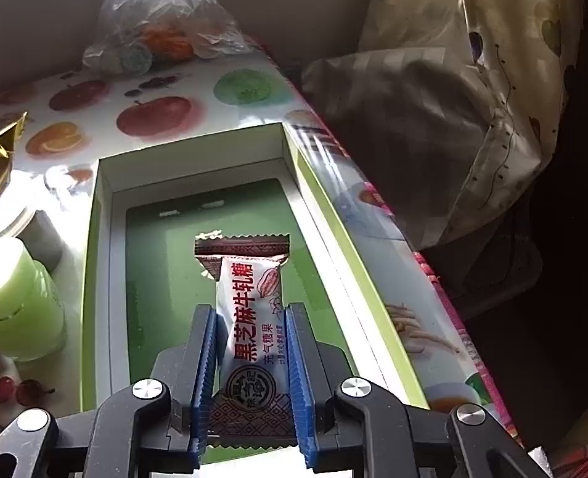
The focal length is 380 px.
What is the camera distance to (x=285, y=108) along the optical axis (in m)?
0.369

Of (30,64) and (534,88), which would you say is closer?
(534,88)

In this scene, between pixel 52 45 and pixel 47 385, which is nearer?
pixel 47 385

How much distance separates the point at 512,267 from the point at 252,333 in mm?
653

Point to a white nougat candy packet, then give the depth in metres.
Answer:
(251, 328), 0.111 metres

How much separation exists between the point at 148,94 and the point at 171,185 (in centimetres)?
19.9

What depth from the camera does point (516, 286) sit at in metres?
0.631

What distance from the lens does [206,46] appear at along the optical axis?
410 mm

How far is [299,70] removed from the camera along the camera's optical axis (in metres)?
0.636

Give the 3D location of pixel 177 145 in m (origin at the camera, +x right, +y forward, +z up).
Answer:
(-0.086, 0.268, 0.069)

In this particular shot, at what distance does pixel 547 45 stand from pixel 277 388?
559 millimetres

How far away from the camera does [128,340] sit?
0.199 meters

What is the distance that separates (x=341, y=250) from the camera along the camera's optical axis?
22.1 cm

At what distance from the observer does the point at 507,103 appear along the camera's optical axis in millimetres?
445

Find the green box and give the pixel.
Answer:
(106, 291)

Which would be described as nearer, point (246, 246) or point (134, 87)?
point (246, 246)

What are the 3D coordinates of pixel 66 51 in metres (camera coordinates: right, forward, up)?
(-0.364, 0.481, 0.305)

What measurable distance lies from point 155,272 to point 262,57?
0.358m

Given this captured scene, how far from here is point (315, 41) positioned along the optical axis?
625 millimetres
